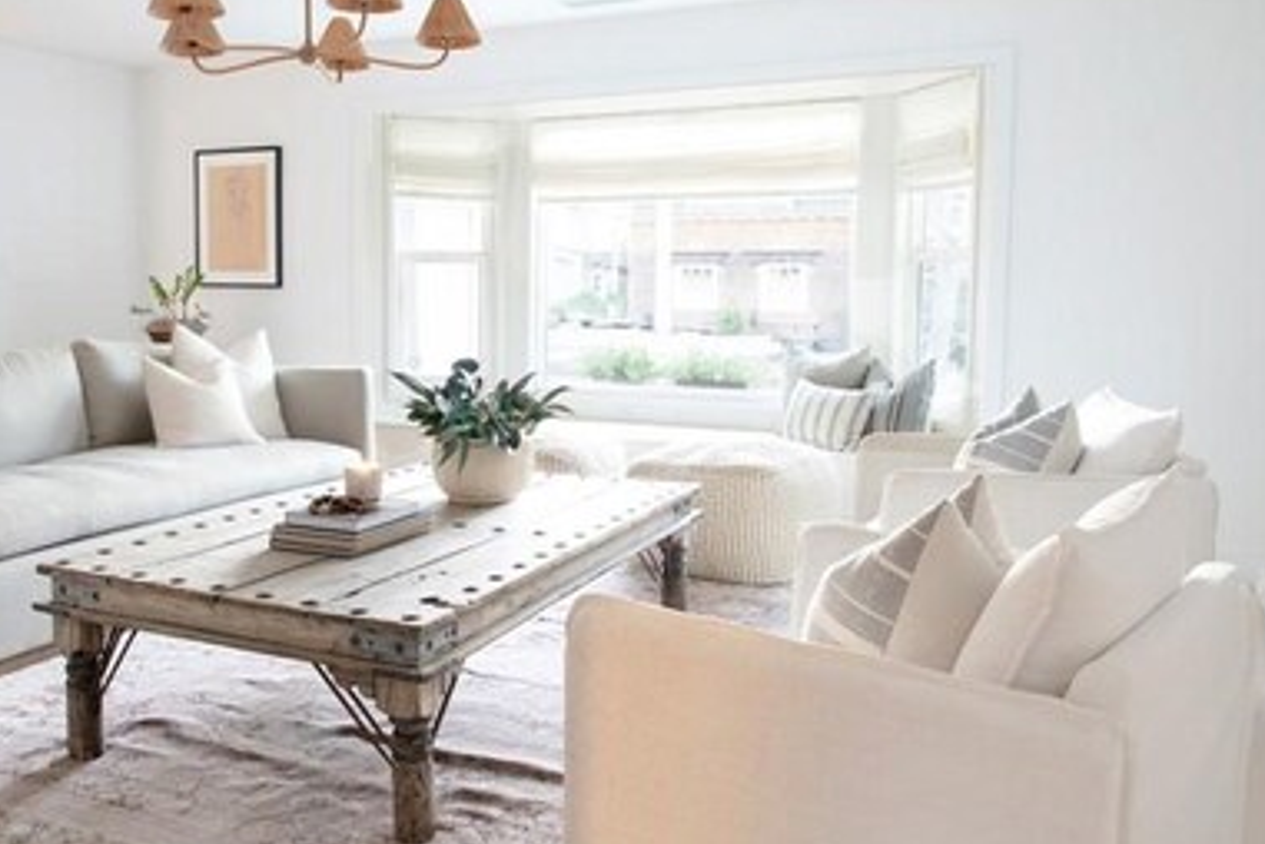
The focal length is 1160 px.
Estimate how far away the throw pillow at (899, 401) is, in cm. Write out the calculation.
Edges: (931, 359), (915, 433)
True span ≈ 31.3 cm
Span in the image = √((931 - 915)² + (433 - 359)²) = 76 px
Depth = focal length × true span / span in the image = 1160 × 31.3 / 76 = 477.7 cm
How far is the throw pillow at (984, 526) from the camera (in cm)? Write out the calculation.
Edges: (971, 476), (1006, 566)
True span ≈ 14.4 cm
Span in the image = √((1006 - 971)² + (566 - 476)²) = 97 px
Depth = focal length × true span / span in the image = 1160 × 14.4 / 97 = 172.2 cm
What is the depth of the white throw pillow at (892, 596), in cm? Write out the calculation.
Edges: (952, 499), (867, 656)
True span ≈ 24.3 cm
Span in the image = √((952 - 867)² + (656 - 499)²) = 179 px
Depth = focal length × true span / span in the image = 1160 × 24.3 / 179 = 157.5 cm
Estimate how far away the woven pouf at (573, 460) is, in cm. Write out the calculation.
Edges: (534, 453), (622, 462)
True span ≈ 36.1 cm
Span in the image = √((622 - 534)² + (462 - 453)²) = 88 px
Depth = focal length × true span / span in the image = 1160 × 36.1 / 88 = 475.9 cm
